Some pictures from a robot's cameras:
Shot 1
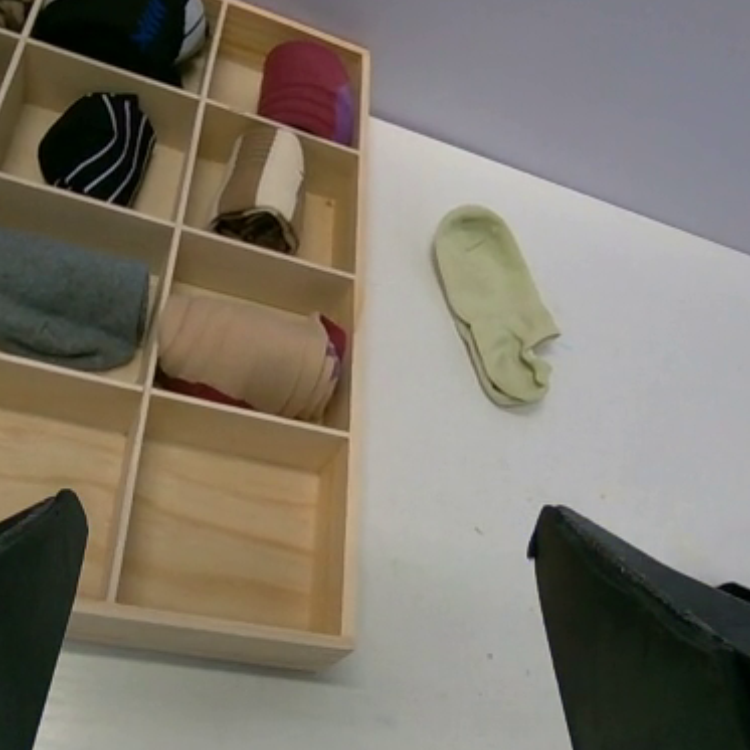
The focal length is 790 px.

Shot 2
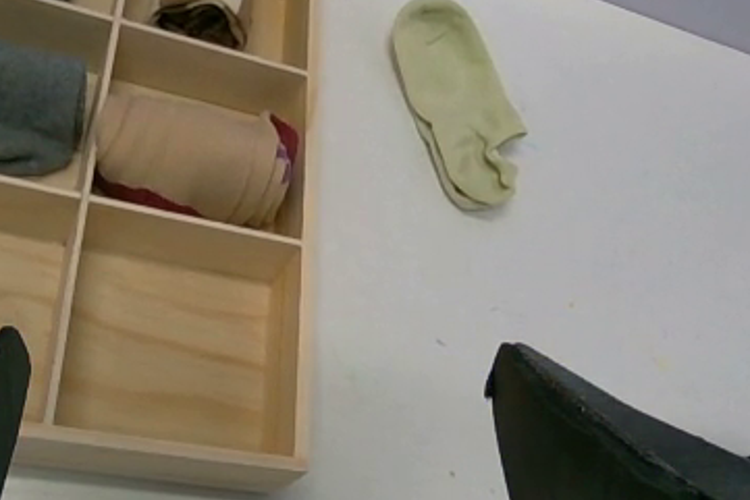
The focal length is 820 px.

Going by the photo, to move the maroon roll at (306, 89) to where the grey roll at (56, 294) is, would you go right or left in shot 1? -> left
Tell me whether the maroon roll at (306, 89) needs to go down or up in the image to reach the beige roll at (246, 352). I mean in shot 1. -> down
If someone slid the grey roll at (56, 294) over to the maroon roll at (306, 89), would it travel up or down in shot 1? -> up
